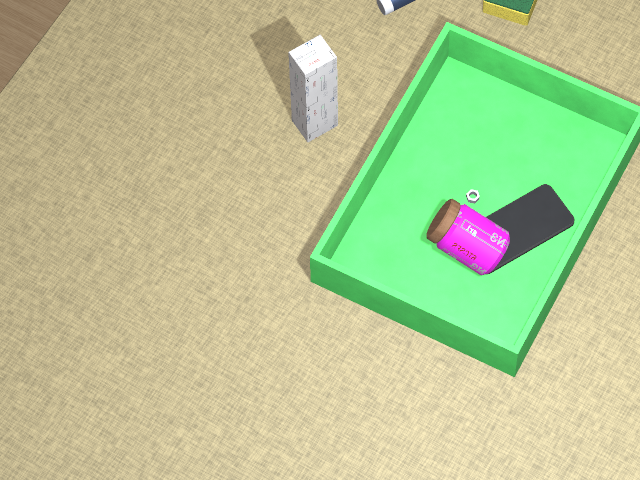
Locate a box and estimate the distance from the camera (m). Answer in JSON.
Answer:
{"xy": [313, 88], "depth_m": 3.461}

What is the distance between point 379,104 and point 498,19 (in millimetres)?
214

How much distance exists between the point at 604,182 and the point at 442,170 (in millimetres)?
229

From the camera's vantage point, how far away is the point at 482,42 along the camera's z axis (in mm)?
3562

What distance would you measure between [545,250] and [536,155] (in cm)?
14.3

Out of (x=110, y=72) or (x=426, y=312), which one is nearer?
(x=426, y=312)

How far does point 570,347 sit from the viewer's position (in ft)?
11.30

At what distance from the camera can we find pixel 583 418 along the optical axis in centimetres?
339.9

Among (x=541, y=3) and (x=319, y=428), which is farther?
(x=541, y=3)

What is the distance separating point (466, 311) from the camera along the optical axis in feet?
11.37

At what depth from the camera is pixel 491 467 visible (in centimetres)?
337.1

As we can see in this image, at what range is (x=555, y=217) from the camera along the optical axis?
3.52 metres

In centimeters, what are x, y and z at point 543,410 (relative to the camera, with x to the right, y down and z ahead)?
(28.9, 22.1, 340.5)

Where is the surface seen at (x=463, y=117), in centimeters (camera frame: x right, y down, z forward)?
(19.6, -16.7, 359.4)

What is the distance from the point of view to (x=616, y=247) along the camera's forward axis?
350.7 centimetres

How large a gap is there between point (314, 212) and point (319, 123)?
122 mm

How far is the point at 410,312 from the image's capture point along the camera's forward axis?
3.41m

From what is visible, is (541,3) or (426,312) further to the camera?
(541,3)
